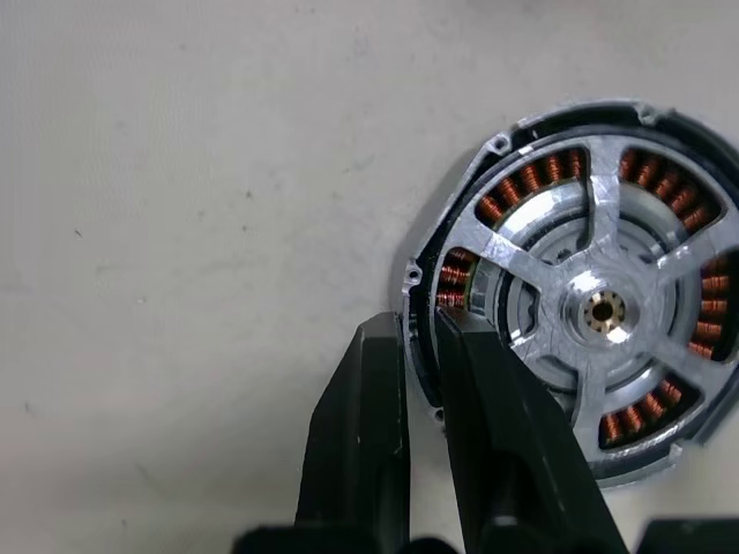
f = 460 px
Query: Estimate how far from the lens the motor housing located at column 524, row 180 is. A rough figure will do. Reply in plain English.
Result: The depth of the motor housing located at column 524, row 180 is 0.11m.
Query: Estimate how far from the lens the spoked rotor located at column 601, row 309 is. A rough figure will do. Reply in plain English.
Result: The depth of the spoked rotor located at column 601, row 309 is 0.11m.
Query: Estimate how far from the lens pixel column 202, row 255 is. A rough figure will do. Reply in plain English.
Result: The depth of pixel column 202, row 255 is 0.11m.
